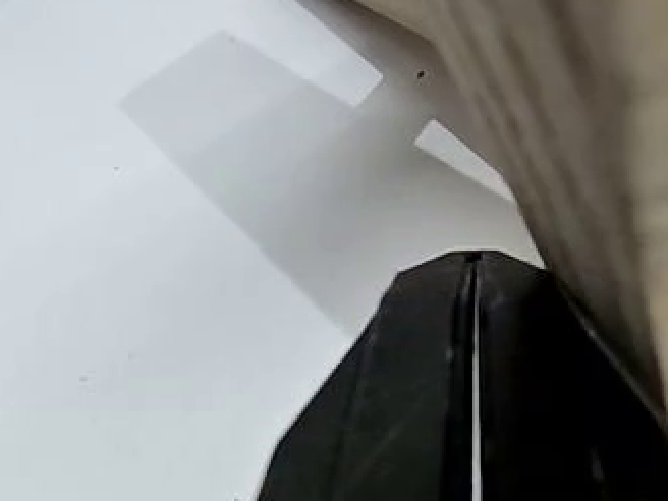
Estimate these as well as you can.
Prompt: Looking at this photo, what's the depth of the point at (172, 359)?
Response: roughly 15.9 cm

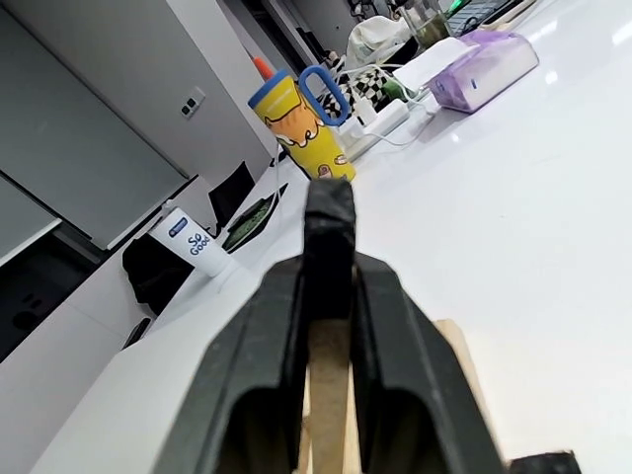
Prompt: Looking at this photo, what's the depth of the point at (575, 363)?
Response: roughly 13.8 cm

